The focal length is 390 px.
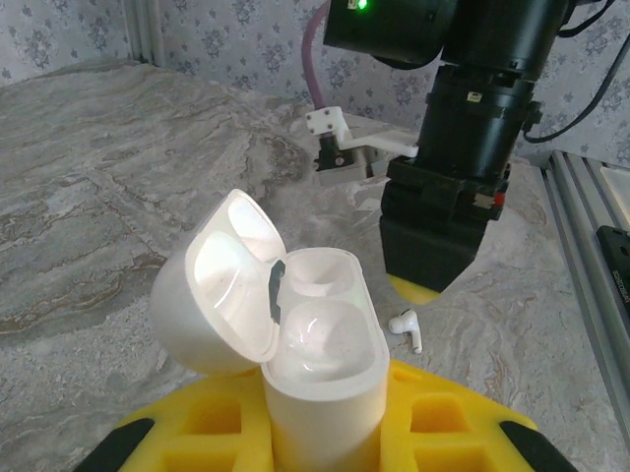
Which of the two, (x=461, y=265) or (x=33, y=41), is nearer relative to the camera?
(x=461, y=265)

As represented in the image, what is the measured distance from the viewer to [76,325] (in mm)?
256

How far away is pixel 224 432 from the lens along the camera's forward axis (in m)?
0.069

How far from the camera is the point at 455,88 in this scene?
0.196m

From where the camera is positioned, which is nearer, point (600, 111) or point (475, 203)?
point (475, 203)

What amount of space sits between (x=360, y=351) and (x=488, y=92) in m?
0.174

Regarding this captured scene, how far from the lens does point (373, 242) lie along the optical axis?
366mm

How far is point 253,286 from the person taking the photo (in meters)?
0.070

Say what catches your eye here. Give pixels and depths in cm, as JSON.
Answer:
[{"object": "case", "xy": [325, 370], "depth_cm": 6.0}]

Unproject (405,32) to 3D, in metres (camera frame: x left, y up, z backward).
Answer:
(-0.044, 0.098, -0.185)

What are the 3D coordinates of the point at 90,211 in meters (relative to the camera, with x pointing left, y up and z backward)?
(0.199, 0.022, -0.342)

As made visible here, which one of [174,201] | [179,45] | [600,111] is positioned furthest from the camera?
[179,45]

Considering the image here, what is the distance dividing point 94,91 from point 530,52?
0.540 metres

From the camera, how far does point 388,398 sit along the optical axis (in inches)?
2.57

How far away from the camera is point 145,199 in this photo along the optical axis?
1.203 feet

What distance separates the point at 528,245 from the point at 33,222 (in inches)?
18.31

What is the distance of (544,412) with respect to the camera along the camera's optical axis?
0.256 meters

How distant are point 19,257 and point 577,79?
683 mm
